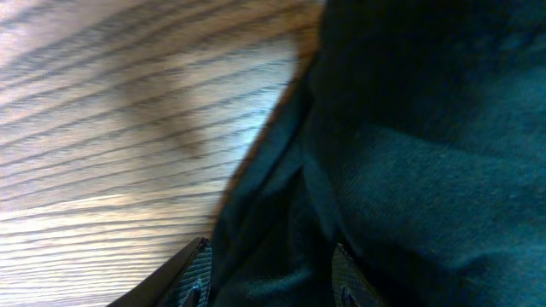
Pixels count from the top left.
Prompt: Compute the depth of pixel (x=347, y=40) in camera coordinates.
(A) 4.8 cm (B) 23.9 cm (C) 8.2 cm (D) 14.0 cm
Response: (C) 8.2 cm

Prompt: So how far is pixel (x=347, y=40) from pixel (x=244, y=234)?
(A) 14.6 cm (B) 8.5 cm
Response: (B) 8.5 cm

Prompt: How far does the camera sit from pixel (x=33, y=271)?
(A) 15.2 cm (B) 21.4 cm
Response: (A) 15.2 cm

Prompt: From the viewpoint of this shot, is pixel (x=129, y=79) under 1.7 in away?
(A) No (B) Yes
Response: (A) No

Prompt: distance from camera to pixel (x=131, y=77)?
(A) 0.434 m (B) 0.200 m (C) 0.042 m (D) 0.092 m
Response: (D) 0.092 m

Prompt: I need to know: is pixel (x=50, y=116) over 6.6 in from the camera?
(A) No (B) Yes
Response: (A) No

